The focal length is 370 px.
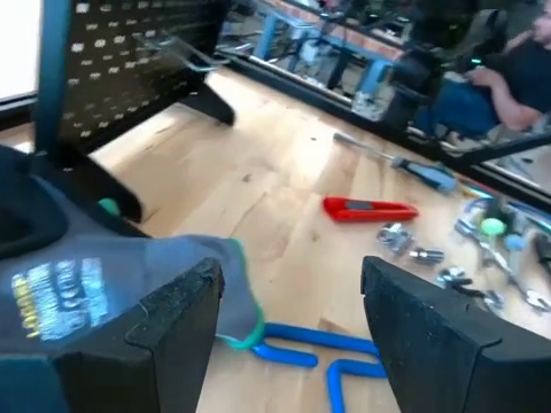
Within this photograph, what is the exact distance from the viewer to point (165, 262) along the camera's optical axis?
220mm

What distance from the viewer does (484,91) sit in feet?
7.101

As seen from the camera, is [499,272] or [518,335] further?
[499,272]

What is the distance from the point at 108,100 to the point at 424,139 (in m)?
0.592

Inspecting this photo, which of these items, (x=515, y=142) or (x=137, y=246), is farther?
(x=515, y=142)

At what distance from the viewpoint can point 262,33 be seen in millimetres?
1912

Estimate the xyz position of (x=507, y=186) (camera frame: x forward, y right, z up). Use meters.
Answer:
(0.696, 0.426, 0.037)

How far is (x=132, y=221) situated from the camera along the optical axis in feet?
0.932

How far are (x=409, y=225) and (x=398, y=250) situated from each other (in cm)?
7.6

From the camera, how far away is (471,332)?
0.211 feet

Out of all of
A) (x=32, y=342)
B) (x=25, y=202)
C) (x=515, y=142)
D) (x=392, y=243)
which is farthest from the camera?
(x=515, y=142)

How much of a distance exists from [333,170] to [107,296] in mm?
371

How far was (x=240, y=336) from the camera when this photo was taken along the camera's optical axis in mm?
214

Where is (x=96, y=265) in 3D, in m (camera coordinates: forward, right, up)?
(0.202, -0.099, -0.033)

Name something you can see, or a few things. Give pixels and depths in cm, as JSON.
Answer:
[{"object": "hex key", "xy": [312, 337], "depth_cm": 25.2}]

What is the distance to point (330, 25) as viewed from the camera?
179.5cm

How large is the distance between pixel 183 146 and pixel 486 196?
50.3 centimetres

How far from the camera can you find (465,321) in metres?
0.068
